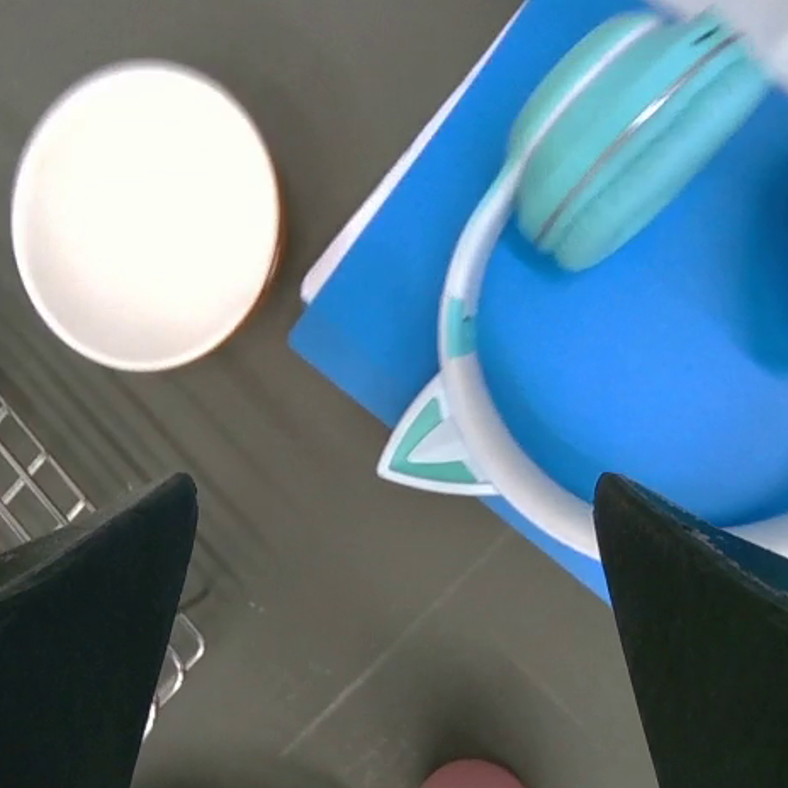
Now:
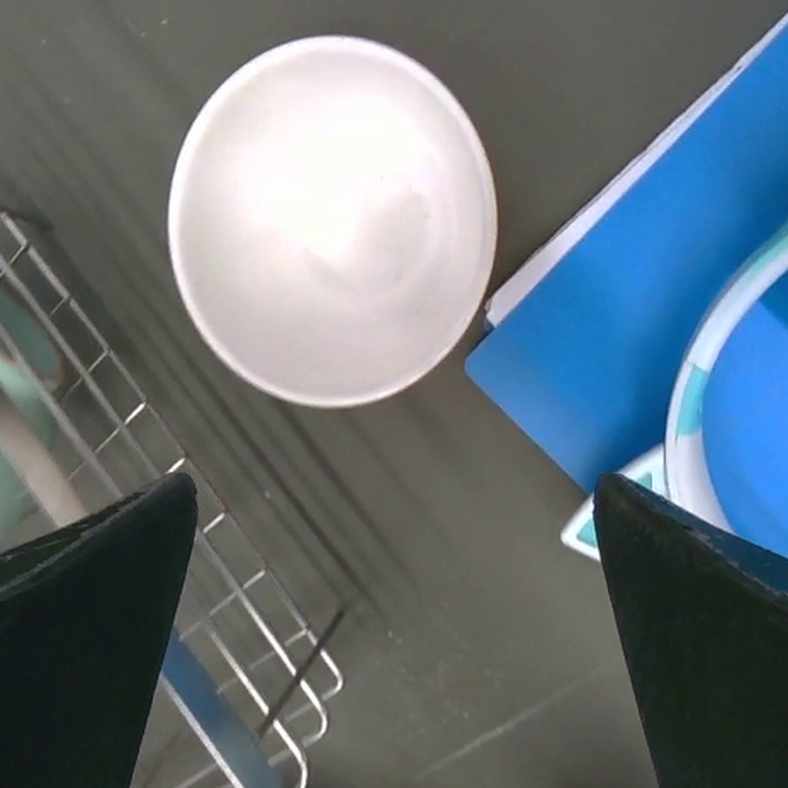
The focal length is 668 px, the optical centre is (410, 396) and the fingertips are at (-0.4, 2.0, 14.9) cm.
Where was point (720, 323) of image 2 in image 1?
[463, 254]
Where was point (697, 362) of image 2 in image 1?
[452, 293]
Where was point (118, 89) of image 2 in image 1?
out of view
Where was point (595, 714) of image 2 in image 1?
[438, 647]
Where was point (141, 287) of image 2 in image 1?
[1, 307]
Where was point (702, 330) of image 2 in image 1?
[451, 265]
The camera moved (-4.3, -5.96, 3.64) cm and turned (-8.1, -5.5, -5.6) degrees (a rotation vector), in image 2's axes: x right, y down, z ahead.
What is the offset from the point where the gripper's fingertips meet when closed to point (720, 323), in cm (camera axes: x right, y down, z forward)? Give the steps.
Match in image 1: (463, 254)
Lens distortion: small
Corrected for the turn = (463, 254) rotated by (8.1, 5.5, 5.6) degrees = (551, 158)
Shift in x = 551 - 720 = -169 px
Pixels from centre = 551 - 410 = 141 px
Depth = (focal length · move right - pixels from centre · move ahead) / shift = (668 · (-4.3) - 141 · 3.64) / (-169) = (-2872.4 - 513.24) / (-169) = -3385.64 / (-169) = 20.0 cm
Right of the camera = (x - centre x) · depth / focal length = (720 - 410) · 20.0 / 668 = 9.3 cm
Down from the camera = (y - centre y) · depth / focal length = (323 - 396) · 20.0 / 668 = -2.2 cm
Offset = (right, down, depth) - fingertips = (9.3, -2.2, 20.0) - (-0.4, 2.0, 14.9) = (9.7, -4.2, 5.1) cm
Would closing now pinch that exact spot? no
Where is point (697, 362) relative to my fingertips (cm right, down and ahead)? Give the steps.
Match in image 1: (452, 293)
Lens distortion: small
Corrected for the turn = (452, 293) rotated by (8.1, 5.5, 5.6) degrees = (535, 200)
Shift in x = 535 - 697 = -162 px
Pixels from centre = 535 - 410 = 125 px
Depth = (focal length · move right - pixels from centre · move ahead) / shift = (668 · (-4.3) - 125 · 3.64) / (-162) = (-2872.4 - 455) / (-162) = -3327.4 / (-162) = 20.5 cm
Right of the camera = (x - centre x) · depth / focal length = (697 - 410) · 20.5 / 668 = 8.8 cm
Down from the camera = (y - centre y) · depth / focal length = (362 - 396) · 20.5 / 668 = -1.0 cm
Offset = (right, down, depth) - fingertips = (8.8, -1.0, 20.5) - (-0.4, 2.0, 14.9) = (9.2, -3.0, 5.6) cm
Would closing now pinch that exact spot? no
